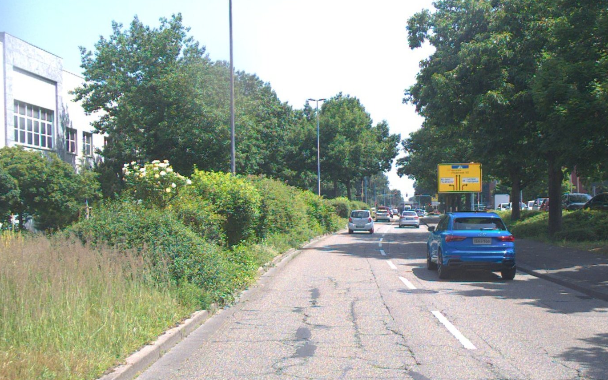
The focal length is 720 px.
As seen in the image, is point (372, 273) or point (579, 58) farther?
point (579, 58)

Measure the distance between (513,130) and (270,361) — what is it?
2895 centimetres

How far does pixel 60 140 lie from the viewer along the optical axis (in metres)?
58.7

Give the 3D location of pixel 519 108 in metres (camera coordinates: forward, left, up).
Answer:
(29.22, -8.87, 3.19)

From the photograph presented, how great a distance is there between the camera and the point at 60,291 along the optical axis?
6963 millimetres

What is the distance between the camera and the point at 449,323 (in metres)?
9.89

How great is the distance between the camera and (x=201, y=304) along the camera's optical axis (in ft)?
34.2

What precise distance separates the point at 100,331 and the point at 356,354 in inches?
103

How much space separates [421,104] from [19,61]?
107 feet

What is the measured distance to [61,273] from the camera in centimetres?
748

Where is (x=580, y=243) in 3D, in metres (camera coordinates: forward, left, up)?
(25.87, -10.20, -1.86)

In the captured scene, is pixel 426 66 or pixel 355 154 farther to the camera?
pixel 355 154

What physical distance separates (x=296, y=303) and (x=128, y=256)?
12.1ft

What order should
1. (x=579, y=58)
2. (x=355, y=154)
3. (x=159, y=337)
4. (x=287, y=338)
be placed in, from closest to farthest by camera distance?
(x=159, y=337) → (x=287, y=338) → (x=579, y=58) → (x=355, y=154)

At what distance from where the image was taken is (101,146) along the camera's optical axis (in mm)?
67128

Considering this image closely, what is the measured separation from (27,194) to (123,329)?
3736 cm

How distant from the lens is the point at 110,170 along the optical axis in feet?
184

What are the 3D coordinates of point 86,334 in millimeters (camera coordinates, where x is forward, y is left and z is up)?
(6922, 2058, -1305)

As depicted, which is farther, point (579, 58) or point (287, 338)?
point (579, 58)

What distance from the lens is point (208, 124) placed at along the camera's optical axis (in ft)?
177

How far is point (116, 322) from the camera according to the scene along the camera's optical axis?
7.47m

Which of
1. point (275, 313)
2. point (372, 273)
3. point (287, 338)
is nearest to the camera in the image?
point (287, 338)

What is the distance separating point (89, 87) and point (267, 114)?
25.3 meters
